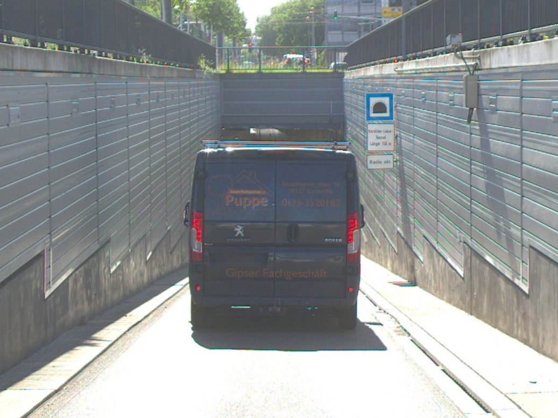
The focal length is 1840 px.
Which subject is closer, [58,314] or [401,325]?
[58,314]

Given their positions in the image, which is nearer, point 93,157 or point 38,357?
point 38,357

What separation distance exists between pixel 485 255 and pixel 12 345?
1019cm

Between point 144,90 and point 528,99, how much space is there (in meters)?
10.9

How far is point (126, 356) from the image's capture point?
1821cm

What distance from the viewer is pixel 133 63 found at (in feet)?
96.2

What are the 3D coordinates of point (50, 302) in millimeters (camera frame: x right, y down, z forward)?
(-2200, 891, 17683)

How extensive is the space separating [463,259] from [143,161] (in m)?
5.39

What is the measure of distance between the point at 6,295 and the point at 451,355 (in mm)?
5325

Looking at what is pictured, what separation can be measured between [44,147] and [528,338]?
227 inches

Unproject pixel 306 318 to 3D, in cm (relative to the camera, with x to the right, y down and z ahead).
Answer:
(32, 127, 2146)

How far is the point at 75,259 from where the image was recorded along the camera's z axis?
1980 cm

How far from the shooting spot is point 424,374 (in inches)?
657

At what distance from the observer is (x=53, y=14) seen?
19933 mm

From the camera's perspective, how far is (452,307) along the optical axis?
89.6 feet

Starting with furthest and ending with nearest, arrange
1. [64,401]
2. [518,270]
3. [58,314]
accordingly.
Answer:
[518,270] > [58,314] > [64,401]

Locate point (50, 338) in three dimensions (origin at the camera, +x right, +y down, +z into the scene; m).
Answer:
(-2.19, 1.24, 17.68)

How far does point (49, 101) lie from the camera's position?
17.7 m

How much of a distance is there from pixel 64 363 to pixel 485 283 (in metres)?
8.60

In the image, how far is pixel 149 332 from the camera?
21.9 meters

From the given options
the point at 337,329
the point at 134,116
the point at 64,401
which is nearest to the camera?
the point at 64,401

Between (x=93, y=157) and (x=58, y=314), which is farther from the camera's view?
(x=93, y=157)

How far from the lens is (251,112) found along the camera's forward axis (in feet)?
242
